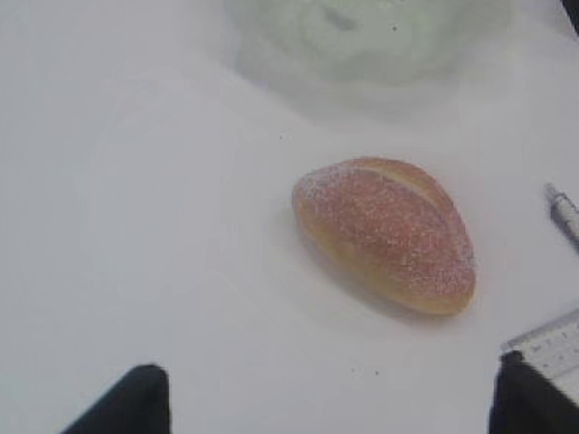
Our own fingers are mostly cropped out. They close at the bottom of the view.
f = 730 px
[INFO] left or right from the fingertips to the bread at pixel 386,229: right
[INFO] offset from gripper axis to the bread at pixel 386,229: right 3 cm, down 6 cm
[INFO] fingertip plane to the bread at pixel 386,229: 24 cm
